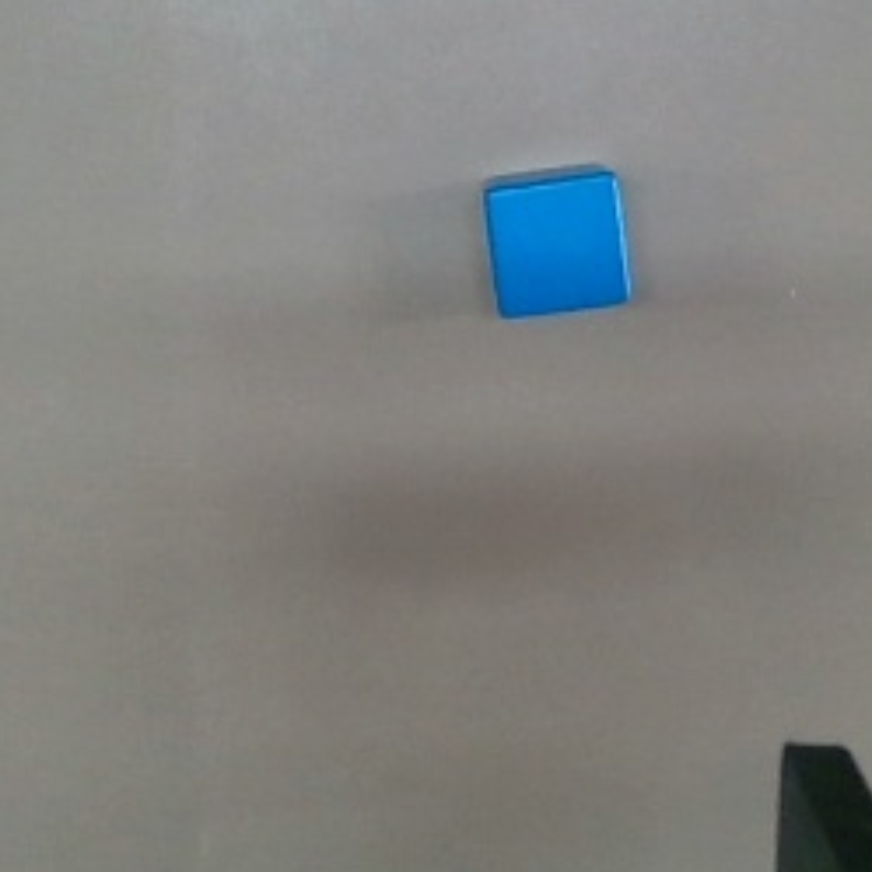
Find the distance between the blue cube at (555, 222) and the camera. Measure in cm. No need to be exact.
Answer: 51 cm
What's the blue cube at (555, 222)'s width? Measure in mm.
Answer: 50 mm
